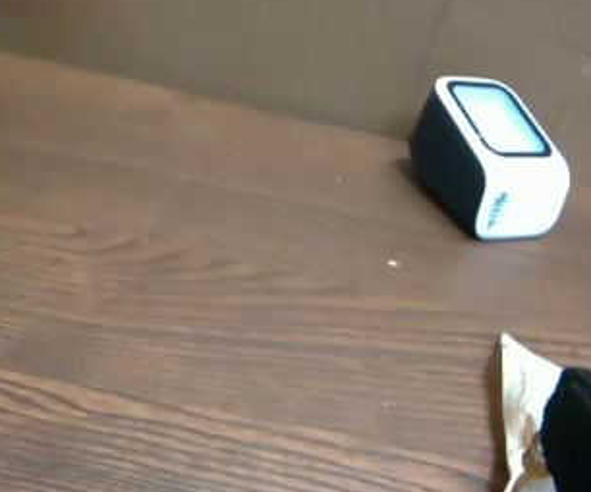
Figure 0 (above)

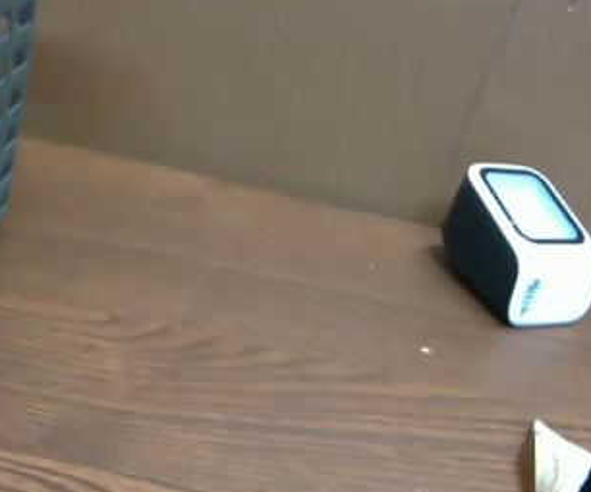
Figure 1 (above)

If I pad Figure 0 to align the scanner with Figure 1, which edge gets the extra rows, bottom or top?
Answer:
top
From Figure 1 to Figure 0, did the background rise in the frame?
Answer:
yes
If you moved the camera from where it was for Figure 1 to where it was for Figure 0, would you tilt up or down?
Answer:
down
